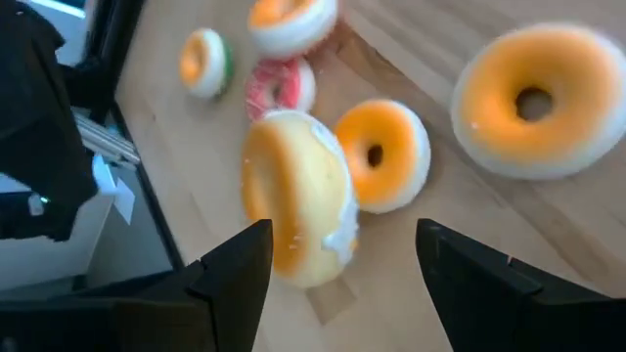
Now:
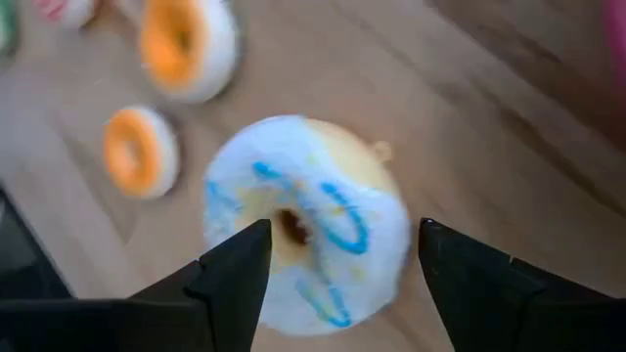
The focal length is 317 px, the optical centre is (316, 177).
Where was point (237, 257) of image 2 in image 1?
on the gripper
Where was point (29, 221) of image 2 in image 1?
[182, 251]
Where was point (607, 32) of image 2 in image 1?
out of view
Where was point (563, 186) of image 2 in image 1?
out of view
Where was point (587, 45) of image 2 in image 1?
out of view
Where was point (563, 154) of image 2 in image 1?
out of view
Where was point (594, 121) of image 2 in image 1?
out of view
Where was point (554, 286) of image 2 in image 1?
on the gripper
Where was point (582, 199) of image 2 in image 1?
out of view
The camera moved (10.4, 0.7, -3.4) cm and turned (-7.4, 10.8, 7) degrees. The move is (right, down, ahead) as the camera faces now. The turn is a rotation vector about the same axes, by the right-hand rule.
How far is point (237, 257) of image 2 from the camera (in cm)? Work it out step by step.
Match in image 1: it moves with the camera, so can't triangulate
Depth ≈ 7.5 cm
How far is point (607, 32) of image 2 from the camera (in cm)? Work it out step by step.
Match in image 1: out of view, so can't triangulate
Depth ≈ 8.1 cm
